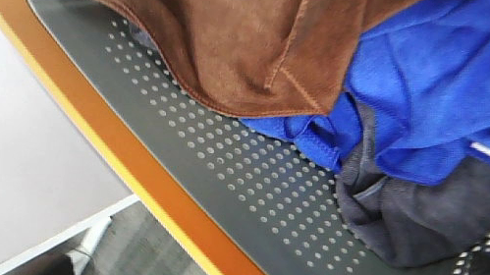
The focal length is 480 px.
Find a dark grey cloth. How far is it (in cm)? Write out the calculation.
Position in the image: (420, 222)
Endpoints: (342, 170), (484, 235)
Apparent size = sqrt((484 - 342)**2 + (235 - 170)**2) = 156 px
Actual size ~ 10.5 cm
Distance from the camera = focal length * actual size / apparent size = 480 * 10.5 / 156 = 32.3 cm
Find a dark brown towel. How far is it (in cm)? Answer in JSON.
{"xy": [254, 26], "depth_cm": 31.5}
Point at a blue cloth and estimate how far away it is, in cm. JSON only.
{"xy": [450, 83], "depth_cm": 28.4}
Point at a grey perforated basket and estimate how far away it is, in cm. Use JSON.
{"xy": [254, 192], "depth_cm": 32.9}
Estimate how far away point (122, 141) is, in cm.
30.3
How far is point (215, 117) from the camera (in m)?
0.357
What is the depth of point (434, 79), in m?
0.289
